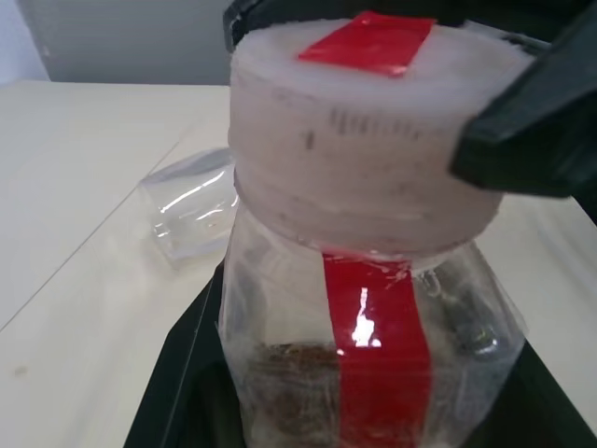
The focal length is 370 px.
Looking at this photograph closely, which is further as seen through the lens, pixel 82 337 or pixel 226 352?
pixel 82 337

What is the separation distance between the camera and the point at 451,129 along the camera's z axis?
6.7 cm

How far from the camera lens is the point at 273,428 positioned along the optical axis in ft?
0.203

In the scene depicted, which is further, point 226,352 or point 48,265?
point 48,265

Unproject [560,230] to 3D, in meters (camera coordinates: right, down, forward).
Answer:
(0.214, 0.003, 0.294)

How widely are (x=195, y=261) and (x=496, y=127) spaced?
0.241m

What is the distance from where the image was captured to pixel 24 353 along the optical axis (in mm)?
209

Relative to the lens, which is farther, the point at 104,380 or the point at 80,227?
the point at 80,227

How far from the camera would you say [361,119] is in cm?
7.3

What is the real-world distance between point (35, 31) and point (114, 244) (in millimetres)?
617

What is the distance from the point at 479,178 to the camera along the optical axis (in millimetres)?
60

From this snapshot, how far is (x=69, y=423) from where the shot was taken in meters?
0.177

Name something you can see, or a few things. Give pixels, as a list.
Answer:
- wine glass [191,203]

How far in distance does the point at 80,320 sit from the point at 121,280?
3.7cm

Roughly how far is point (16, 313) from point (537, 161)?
11.35 inches

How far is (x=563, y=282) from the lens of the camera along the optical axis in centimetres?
25.0

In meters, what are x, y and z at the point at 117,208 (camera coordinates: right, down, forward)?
(-0.159, -0.016, 0.322)

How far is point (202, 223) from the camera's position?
258mm
